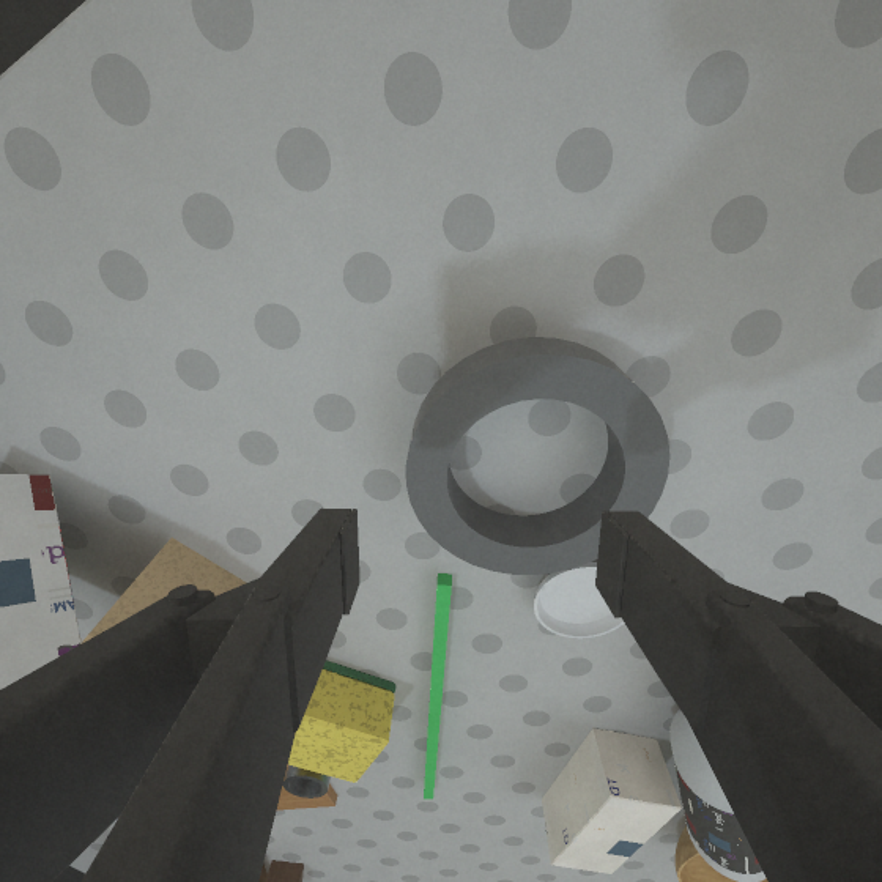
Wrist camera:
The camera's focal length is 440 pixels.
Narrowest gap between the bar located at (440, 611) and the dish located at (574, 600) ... 5 centimetres
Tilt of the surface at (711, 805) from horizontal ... 39 degrees
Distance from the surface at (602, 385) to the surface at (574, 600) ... 14 centimetres
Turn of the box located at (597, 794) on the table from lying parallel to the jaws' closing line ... 77 degrees
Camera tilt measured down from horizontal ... 61 degrees
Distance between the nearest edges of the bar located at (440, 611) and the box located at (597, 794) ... 9 centimetres
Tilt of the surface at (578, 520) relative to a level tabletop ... 90 degrees
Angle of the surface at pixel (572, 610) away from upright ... 90 degrees
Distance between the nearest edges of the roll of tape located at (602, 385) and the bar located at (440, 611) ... 3 centimetres
